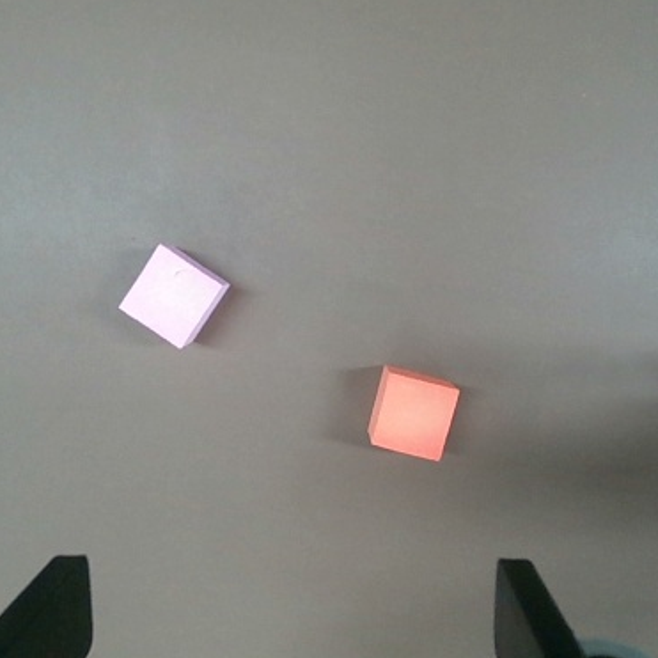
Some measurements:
breadth of the pink block @ (174, 295): 62mm
breadth of the orange foam cube @ (414, 407): 64mm
lens-to-orange foam cube @ (414, 407) distance: 565mm
est. distance the orange foam cube @ (414, 407) to the pink block @ (174, 295): 215mm
